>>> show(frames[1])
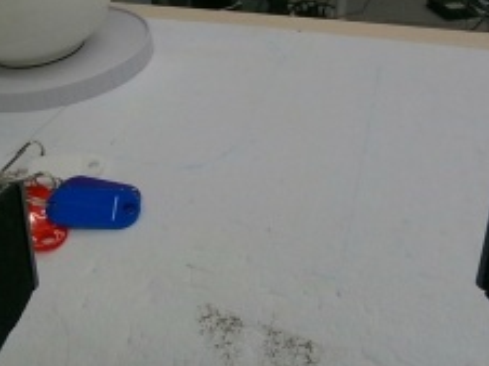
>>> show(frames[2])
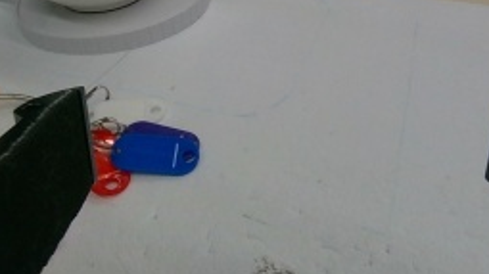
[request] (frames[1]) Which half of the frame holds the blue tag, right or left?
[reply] Left.
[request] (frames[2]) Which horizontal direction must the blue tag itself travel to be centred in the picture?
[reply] Right.
